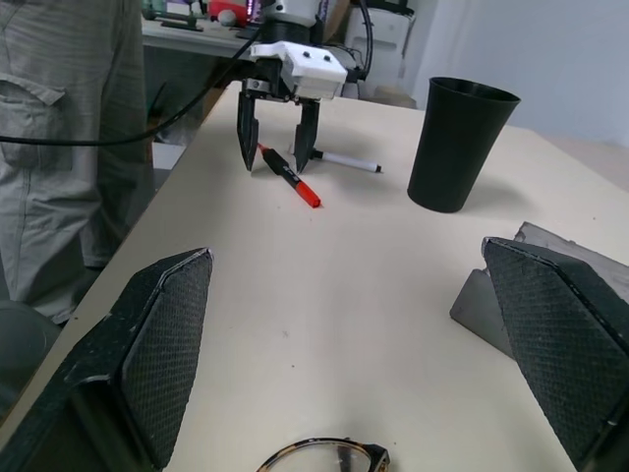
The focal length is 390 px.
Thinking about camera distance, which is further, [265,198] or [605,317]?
[265,198]

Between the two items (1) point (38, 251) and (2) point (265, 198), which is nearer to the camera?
(2) point (265, 198)

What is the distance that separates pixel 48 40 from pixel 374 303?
69.2cm

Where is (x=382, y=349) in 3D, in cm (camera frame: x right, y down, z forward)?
(4.3, 6.6, 22.8)

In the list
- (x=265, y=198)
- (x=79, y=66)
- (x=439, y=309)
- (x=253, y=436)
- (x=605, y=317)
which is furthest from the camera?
(x=79, y=66)

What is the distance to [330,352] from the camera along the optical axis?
22.0 cm

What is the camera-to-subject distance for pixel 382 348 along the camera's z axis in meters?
0.228

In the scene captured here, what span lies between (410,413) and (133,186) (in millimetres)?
1030

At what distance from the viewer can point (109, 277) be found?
24.3cm

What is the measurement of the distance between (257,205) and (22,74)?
0.556m

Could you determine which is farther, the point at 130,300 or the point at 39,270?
the point at 39,270

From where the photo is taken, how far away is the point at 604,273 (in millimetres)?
268

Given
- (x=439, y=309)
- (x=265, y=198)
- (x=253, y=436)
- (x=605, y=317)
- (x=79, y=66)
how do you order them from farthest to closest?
(x=79, y=66)
(x=265, y=198)
(x=439, y=309)
(x=253, y=436)
(x=605, y=317)

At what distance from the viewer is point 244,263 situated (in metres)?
0.275

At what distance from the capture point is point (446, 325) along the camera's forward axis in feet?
0.828

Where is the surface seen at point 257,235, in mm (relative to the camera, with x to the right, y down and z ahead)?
(-41, -1, 307)

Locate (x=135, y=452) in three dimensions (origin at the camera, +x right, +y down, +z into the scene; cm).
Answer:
(-2.8, 3.5, 6.3)

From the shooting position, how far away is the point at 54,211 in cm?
76.2

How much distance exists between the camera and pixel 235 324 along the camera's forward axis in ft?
0.745

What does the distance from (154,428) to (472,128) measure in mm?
340

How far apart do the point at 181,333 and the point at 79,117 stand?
0.802 m

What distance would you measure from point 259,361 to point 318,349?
34 millimetres

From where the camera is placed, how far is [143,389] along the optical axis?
0.062m
